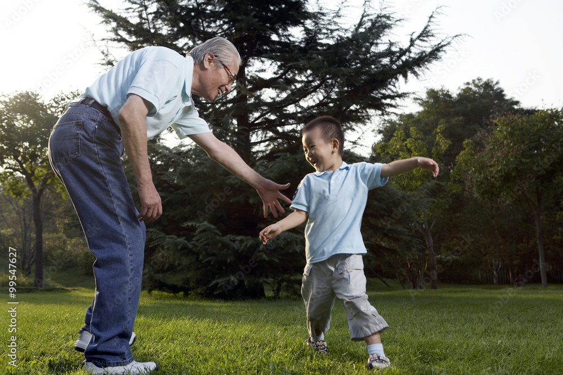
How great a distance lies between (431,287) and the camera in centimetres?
1563

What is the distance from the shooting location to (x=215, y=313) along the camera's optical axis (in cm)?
547

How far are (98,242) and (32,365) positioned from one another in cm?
86

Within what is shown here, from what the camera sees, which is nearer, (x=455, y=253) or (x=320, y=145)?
(x=320, y=145)

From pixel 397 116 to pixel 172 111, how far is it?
8.19 metres

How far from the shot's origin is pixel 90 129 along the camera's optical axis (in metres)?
2.19

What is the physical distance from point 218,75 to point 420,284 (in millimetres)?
18926

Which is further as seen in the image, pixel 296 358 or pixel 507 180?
pixel 507 180

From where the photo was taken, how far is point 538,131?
520 inches

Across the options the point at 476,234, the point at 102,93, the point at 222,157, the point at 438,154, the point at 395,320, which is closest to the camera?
the point at 102,93

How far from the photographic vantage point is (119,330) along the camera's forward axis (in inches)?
85.4

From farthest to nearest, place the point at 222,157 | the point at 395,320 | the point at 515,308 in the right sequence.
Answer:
the point at 515,308 > the point at 395,320 > the point at 222,157

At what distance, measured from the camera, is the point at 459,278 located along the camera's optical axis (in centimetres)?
2425

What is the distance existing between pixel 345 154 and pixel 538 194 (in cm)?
992

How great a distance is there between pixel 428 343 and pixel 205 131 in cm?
219

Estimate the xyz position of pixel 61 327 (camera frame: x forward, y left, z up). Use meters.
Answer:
(3.67, 1.97, -1.25)

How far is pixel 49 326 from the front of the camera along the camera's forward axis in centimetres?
377

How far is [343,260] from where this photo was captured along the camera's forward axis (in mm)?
2613

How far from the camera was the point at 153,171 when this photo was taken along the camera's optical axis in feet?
30.9

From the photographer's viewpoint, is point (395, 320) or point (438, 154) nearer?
point (395, 320)

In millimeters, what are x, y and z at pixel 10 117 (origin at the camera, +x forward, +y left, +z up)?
(13055, 8614, 2223)

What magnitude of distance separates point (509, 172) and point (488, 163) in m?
0.82

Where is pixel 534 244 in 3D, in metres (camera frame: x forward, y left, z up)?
(21.42, -13.19, -2.97)
